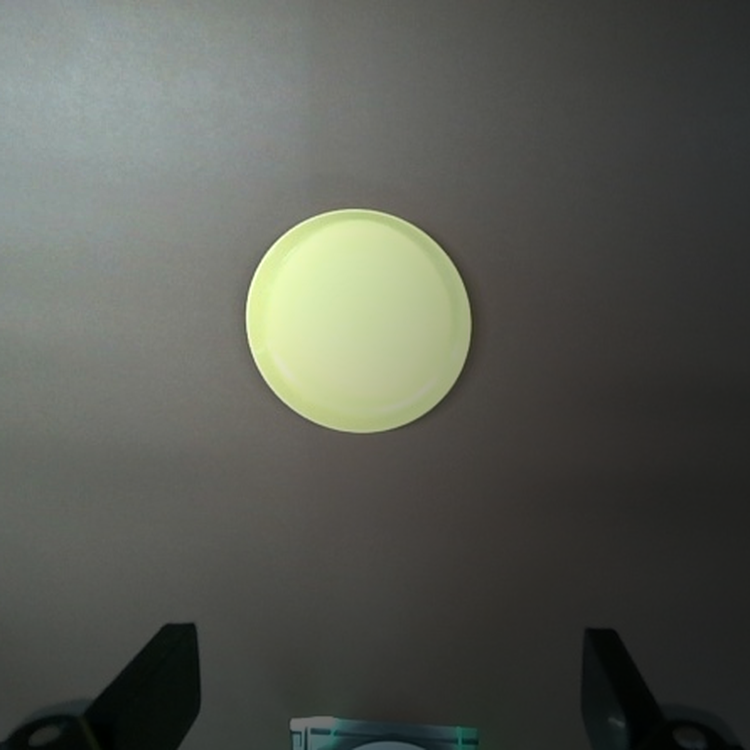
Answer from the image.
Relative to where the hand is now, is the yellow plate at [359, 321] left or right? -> left
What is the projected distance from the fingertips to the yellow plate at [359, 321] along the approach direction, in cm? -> 39.9
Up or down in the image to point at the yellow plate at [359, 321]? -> up
